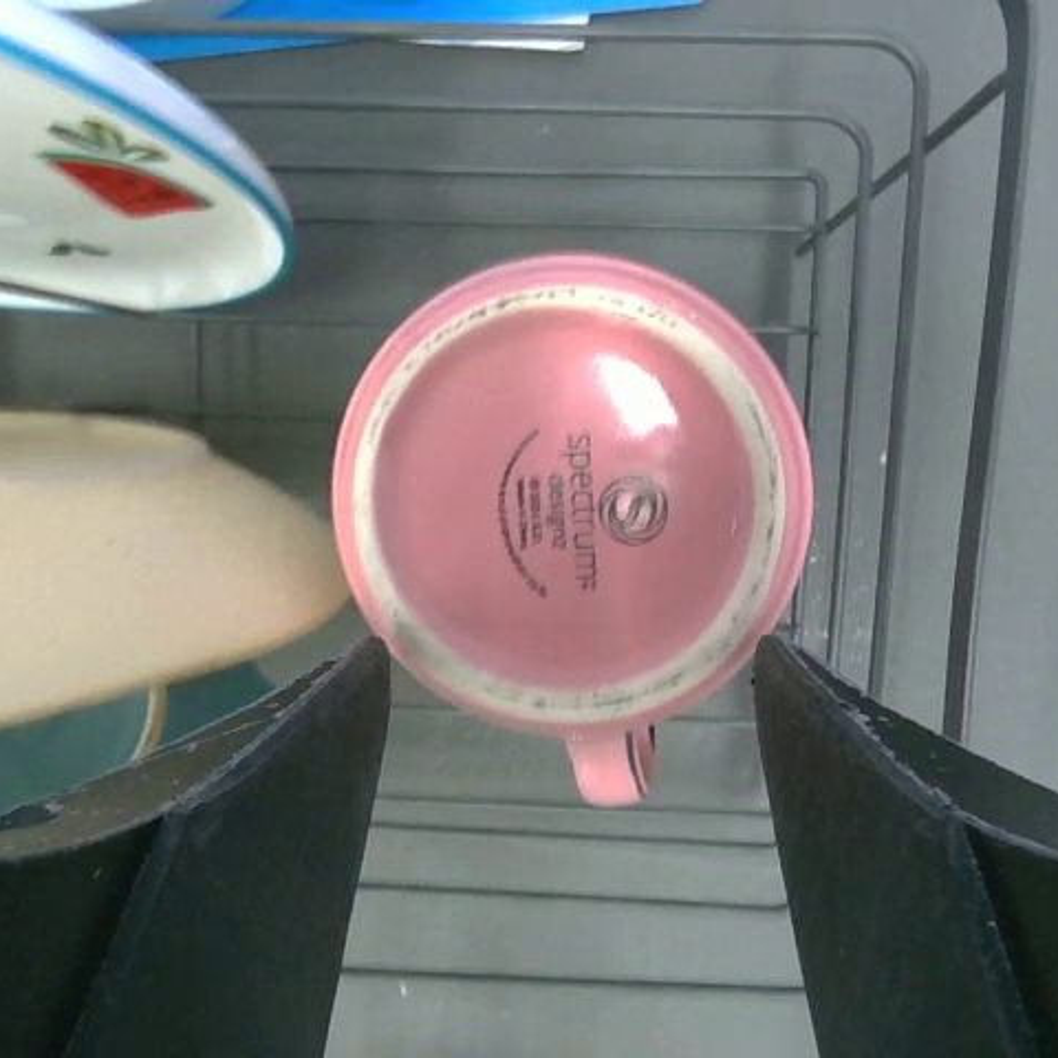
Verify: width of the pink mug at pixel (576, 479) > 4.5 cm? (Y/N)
Y
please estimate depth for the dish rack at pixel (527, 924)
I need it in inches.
Estimated at 12.0 in.
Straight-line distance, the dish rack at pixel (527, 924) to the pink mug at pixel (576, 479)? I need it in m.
Close to 0.214 m.
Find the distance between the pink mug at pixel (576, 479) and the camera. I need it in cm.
It's roughly 15.0 cm from the lens.
